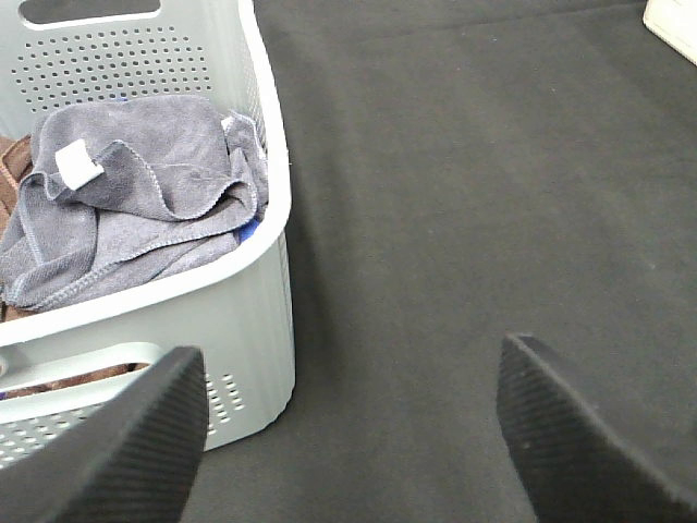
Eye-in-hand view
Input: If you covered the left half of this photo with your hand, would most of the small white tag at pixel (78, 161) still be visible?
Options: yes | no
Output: no
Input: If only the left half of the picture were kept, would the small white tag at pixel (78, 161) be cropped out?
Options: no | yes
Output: no
